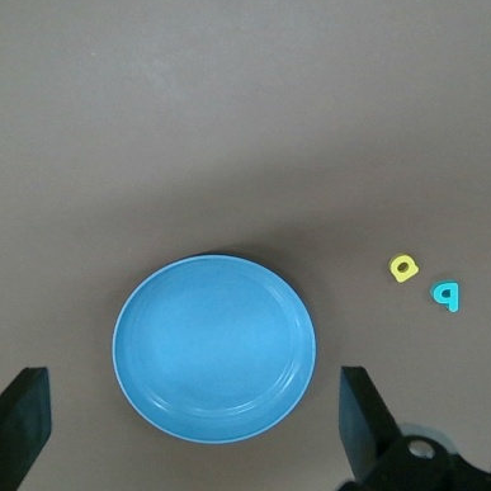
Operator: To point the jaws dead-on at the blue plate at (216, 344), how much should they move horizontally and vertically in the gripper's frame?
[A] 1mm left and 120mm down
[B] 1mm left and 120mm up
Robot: A
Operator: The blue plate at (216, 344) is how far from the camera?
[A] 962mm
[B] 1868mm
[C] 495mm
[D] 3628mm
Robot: C
